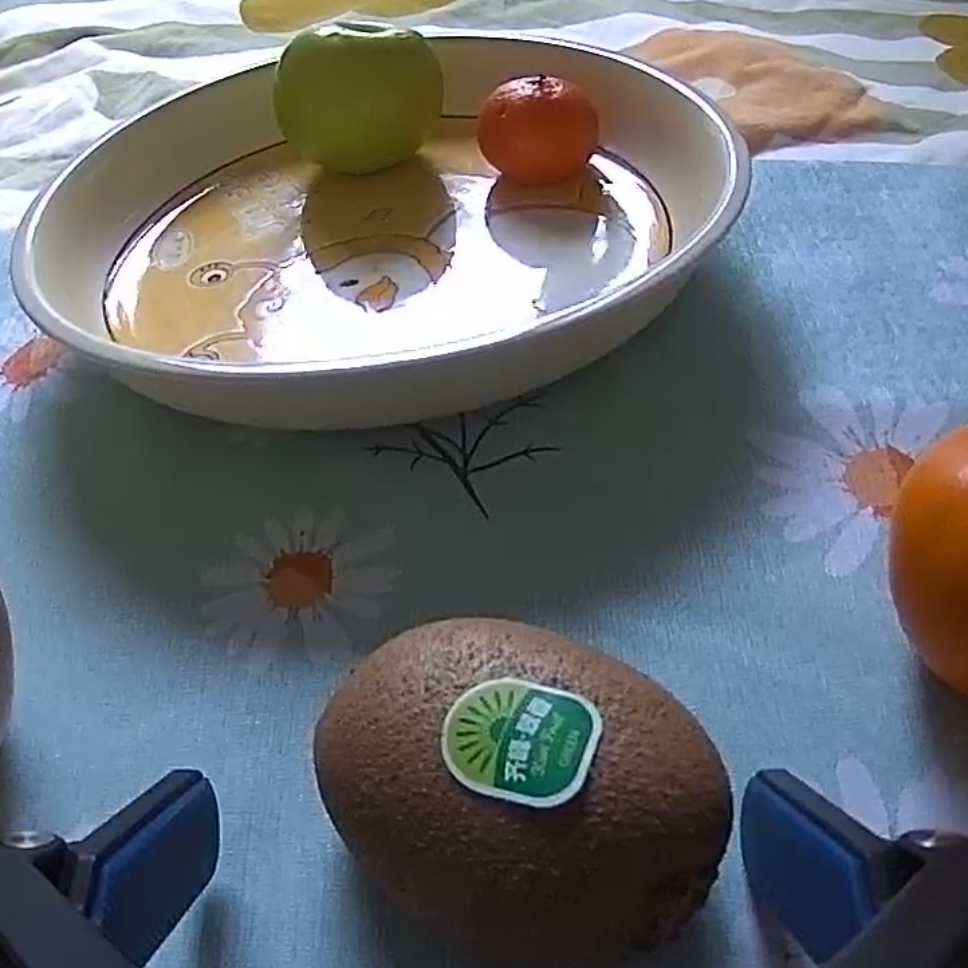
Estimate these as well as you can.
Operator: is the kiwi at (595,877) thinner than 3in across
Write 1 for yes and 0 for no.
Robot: 1
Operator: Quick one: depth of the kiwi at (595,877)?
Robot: It's 4.4in away.
